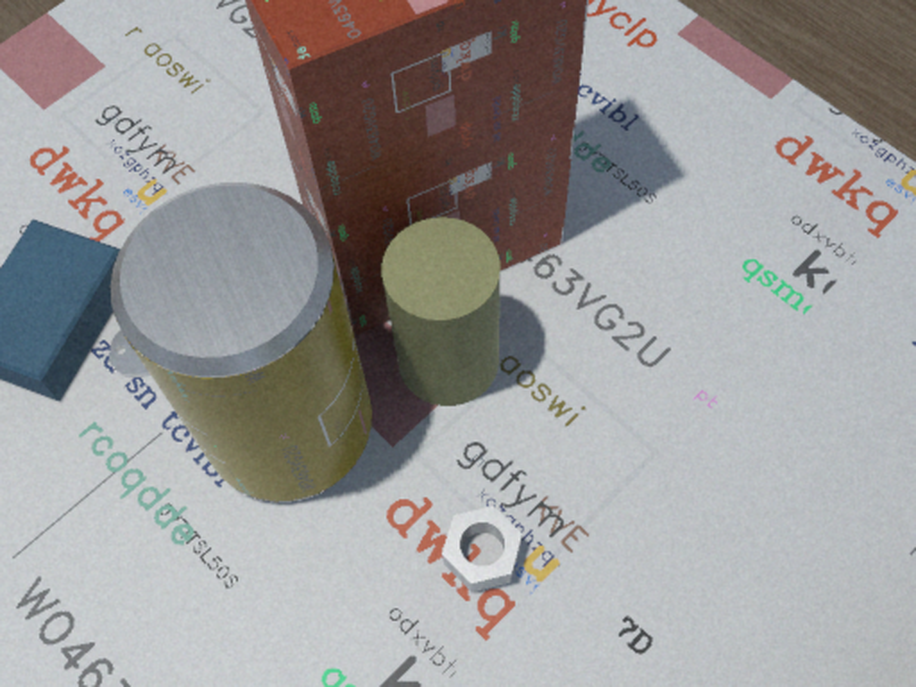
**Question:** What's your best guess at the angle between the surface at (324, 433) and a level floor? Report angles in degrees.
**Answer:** approx. 90°

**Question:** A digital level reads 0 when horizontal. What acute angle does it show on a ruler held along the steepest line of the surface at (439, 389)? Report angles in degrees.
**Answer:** approx. 90°

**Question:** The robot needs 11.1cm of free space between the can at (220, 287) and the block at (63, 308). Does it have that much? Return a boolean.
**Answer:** false

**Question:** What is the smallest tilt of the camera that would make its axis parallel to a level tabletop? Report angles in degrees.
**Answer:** approx. 64°

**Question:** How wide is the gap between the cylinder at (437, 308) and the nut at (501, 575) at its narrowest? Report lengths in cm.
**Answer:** approx. 4.7cm

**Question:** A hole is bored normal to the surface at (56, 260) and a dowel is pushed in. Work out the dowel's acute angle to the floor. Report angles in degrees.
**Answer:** approx. 90°

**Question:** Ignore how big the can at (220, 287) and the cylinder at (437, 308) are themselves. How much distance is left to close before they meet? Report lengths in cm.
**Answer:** approx. 1.5cm

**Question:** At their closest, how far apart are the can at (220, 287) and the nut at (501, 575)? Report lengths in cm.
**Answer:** approx. 4.4cm

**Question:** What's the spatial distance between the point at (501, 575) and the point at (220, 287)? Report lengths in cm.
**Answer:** approx. 14.7cm

